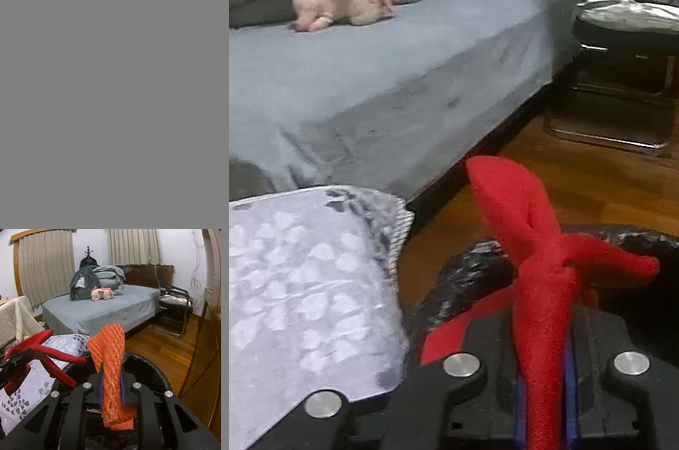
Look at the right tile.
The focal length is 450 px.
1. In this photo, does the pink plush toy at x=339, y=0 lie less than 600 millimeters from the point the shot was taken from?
nope
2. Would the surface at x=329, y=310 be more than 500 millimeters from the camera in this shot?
nope
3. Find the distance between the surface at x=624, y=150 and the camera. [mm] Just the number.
1514
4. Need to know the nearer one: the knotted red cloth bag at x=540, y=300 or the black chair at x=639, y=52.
knotted red cloth bag
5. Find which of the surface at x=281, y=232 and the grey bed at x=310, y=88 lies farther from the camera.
grey bed at x=310, y=88
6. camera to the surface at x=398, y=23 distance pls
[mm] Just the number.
1178
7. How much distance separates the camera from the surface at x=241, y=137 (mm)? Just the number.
690
